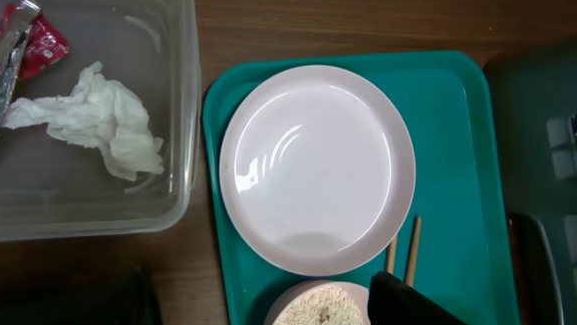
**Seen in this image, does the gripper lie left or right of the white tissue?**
right

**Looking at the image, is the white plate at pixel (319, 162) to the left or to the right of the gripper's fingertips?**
right

